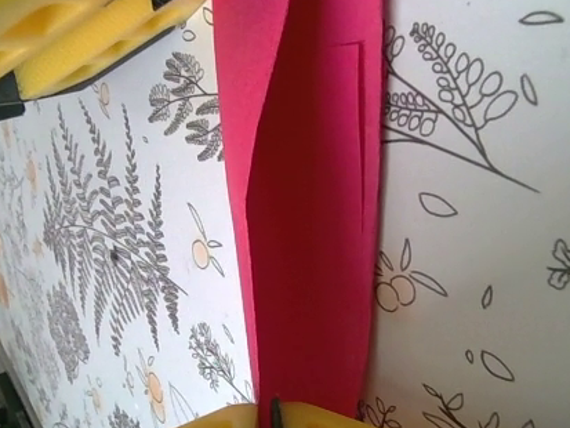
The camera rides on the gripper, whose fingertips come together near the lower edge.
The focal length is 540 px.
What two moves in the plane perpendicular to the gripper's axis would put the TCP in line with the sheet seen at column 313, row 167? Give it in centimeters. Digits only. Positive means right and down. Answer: 0.8, -4.1
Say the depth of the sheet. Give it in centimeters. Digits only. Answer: 9.2
